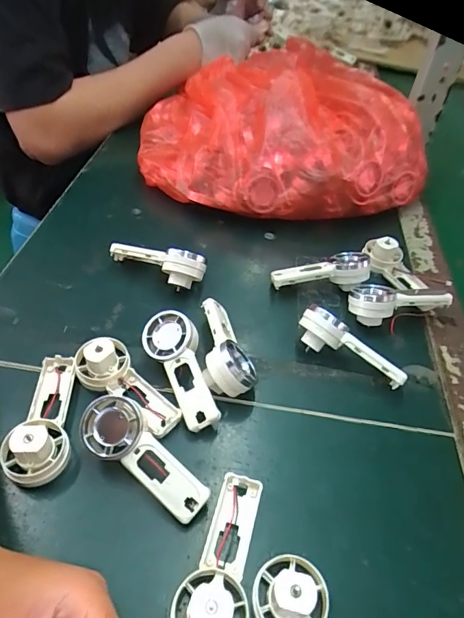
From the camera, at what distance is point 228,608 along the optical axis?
8.19 inches

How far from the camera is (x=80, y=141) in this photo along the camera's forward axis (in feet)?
1.978

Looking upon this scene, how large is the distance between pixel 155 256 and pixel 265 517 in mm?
236

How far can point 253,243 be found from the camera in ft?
1.520

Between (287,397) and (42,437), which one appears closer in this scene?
(42,437)

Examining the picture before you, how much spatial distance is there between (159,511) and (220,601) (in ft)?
0.238

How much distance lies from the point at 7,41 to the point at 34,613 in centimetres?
58.3

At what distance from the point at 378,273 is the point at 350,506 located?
235mm

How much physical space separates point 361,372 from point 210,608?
20.4 cm

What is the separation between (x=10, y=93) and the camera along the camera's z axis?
527mm

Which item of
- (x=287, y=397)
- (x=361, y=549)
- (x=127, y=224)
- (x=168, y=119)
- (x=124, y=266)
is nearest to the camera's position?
(x=361, y=549)

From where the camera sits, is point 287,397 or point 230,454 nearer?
point 230,454

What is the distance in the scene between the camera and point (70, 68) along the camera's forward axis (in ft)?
1.824

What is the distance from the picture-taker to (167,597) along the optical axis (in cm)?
23.4

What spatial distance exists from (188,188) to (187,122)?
0.378 ft

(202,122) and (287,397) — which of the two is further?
(202,122)

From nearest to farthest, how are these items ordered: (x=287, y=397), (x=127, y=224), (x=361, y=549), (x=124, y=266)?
(x=361, y=549) < (x=287, y=397) < (x=124, y=266) < (x=127, y=224)

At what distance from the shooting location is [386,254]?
0.423m

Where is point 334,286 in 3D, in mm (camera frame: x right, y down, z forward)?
(99, -21, 405)

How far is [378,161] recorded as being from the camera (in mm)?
449

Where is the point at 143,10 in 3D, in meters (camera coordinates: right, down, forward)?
(-0.156, -0.525, 0.743)

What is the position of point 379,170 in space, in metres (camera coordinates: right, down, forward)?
(0.158, -0.149, 0.454)

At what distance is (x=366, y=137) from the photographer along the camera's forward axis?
1.579 feet
